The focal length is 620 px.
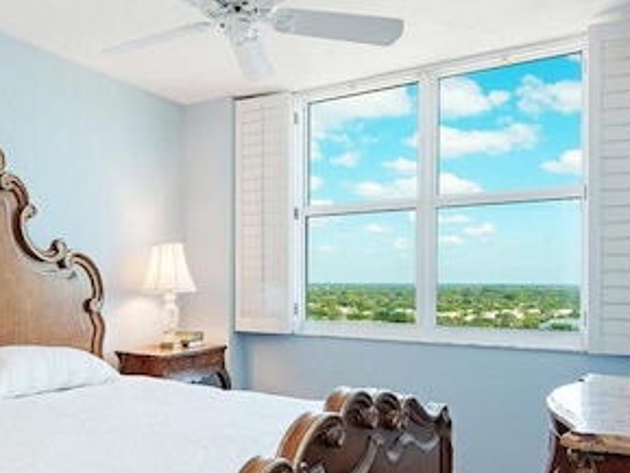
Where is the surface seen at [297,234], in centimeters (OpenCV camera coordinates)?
(-16, 0, 430)

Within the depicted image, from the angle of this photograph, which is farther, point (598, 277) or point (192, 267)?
point (192, 267)

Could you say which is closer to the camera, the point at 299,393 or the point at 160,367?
the point at 160,367

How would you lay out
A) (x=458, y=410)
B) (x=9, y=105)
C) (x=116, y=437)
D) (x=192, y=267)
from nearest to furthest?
(x=116, y=437) → (x=9, y=105) → (x=458, y=410) → (x=192, y=267)

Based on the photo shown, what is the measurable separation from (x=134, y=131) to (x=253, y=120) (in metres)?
0.83

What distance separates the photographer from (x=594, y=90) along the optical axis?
3497 mm

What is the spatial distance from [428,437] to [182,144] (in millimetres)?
2950

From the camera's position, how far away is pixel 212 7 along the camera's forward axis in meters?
2.09

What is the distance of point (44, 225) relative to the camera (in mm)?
3321

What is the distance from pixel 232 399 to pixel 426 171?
203 centimetres

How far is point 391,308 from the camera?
4.03 meters

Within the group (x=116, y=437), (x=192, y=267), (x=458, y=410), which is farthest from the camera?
(x=192, y=267)

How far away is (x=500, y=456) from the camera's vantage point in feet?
11.8

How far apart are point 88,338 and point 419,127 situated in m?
2.37

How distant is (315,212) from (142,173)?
3.96 feet

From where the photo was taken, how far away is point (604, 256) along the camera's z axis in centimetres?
344

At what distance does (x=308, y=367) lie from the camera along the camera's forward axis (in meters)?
4.16

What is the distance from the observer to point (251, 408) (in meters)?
2.37

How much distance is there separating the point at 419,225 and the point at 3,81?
2541 millimetres

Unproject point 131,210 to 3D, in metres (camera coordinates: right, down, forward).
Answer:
(-1.24, -0.17, 3.98)

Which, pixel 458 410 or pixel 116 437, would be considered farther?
pixel 458 410

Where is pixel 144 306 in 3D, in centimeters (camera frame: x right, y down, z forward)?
(-118, 48, 404)

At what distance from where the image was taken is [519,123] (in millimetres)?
3824
